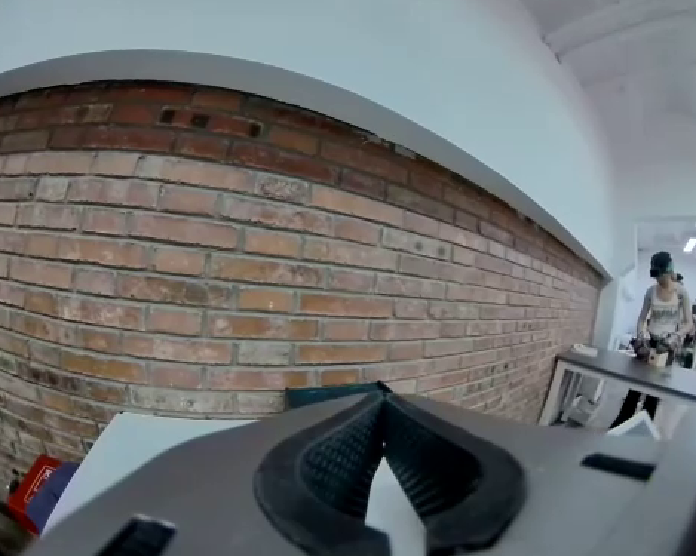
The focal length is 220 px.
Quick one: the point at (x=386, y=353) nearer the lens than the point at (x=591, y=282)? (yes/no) yes
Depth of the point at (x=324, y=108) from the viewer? about 414 millimeters
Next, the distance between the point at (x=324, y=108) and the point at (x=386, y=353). about 602 millimeters
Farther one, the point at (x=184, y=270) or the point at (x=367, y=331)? the point at (x=367, y=331)
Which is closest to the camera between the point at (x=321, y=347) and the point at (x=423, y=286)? the point at (x=321, y=347)
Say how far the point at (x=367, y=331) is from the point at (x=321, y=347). about 120 millimeters
